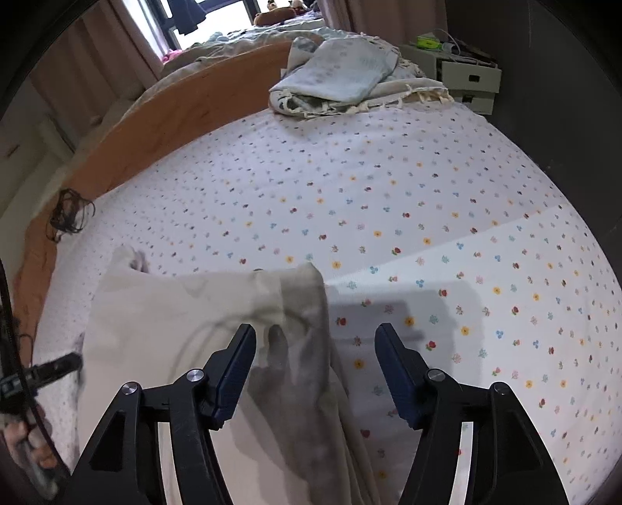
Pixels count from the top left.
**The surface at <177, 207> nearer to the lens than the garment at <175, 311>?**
no

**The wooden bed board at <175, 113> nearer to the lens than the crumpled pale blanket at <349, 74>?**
no

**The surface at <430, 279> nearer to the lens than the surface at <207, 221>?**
yes

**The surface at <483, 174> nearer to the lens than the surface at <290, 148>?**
yes

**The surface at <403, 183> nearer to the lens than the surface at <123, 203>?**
yes

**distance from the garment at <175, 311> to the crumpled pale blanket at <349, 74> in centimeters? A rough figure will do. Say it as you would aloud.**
fifty-one centimetres

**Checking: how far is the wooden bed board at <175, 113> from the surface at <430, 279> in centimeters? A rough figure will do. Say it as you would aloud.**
sixty-eight centimetres

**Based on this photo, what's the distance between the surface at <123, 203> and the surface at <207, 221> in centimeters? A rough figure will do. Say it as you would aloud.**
forty centimetres

